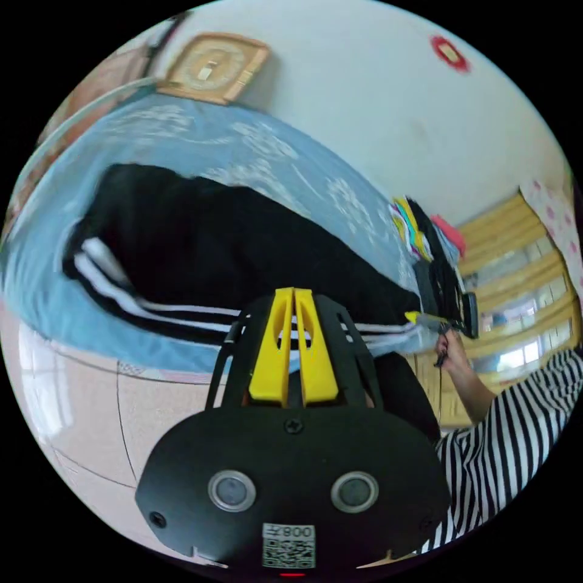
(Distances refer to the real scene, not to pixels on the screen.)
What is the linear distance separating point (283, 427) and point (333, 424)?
0.016 meters

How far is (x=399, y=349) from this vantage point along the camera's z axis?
1.659ft

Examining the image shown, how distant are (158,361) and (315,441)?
0.229 meters

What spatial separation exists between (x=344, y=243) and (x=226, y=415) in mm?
489

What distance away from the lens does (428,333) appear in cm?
70.0

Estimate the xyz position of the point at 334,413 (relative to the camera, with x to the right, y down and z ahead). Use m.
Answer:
(0.014, 0.040, 0.050)

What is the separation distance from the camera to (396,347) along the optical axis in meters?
0.491

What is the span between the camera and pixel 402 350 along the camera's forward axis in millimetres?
520

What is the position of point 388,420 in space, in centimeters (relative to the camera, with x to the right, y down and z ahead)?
(3.3, 4.3, 4.6)

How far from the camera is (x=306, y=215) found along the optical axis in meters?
0.413

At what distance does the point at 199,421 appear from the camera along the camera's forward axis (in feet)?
0.147

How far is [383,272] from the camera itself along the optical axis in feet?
1.907

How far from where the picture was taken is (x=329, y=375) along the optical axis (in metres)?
0.069

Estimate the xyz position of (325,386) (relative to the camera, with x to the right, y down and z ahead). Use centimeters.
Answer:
(1.2, 3.7, 6.5)

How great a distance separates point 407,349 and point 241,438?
0.686 meters

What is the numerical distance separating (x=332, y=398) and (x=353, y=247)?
506 millimetres

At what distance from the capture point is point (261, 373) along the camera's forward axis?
0.225ft
